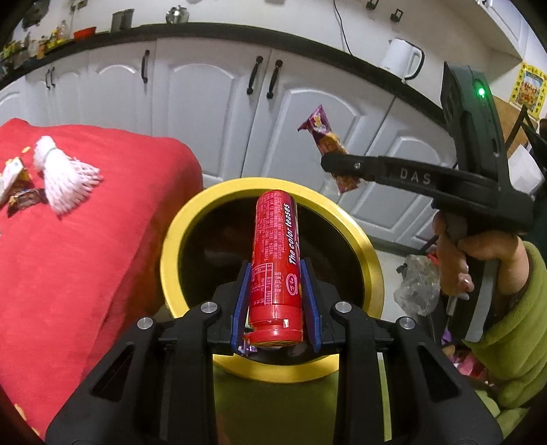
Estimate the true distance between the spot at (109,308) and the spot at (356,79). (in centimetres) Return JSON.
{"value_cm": 69.4}
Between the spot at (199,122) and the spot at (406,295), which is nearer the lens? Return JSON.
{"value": "spot at (199,122)"}
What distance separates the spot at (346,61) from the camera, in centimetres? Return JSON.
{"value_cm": 43.2}
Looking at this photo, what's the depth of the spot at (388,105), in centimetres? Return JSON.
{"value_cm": 50.9}
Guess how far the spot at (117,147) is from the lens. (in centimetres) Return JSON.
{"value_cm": 19.7}
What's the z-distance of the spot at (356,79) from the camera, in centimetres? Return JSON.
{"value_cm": 47.7}
